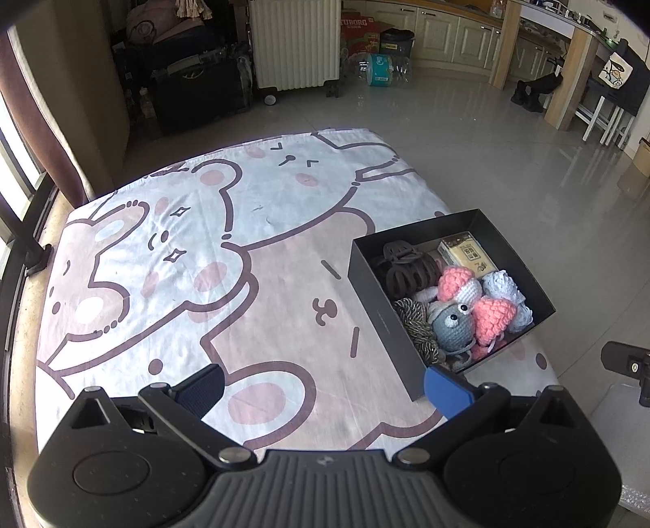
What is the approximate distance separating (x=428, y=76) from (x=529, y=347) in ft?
5.766

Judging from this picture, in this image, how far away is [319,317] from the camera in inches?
14.03

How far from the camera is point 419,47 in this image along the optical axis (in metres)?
1.375

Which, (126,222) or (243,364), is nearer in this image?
(243,364)

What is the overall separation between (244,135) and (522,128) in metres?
1.316

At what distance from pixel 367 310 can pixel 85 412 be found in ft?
1.034

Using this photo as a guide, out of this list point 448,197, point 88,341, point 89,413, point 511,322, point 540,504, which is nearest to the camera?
point 540,504

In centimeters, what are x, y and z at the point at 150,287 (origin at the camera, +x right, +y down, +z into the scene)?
(-24.5, -1.3, 37.8)

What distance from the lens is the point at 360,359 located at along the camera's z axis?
33.0 cm

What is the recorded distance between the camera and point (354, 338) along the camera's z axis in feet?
1.126

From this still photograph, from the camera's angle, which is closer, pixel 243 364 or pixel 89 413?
pixel 89 413

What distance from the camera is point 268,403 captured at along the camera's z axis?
0.304m

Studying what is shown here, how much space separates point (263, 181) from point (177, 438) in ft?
1.629

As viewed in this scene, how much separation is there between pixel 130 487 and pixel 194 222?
1.515 feet

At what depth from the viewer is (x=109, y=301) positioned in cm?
36.9

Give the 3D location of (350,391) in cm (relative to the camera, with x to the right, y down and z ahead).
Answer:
(2.9, 10.1, 31.2)

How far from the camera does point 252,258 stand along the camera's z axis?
0.402 metres

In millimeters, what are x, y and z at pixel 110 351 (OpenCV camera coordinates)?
(-285, 74, 329)

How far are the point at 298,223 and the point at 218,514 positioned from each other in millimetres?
423

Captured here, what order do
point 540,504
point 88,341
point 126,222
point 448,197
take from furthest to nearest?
point 448,197 > point 126,222 > point 88,341 > point 540,504

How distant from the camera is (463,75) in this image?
59.58 inches

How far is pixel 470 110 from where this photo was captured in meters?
1.138

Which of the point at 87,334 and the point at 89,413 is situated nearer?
the point at 89,413
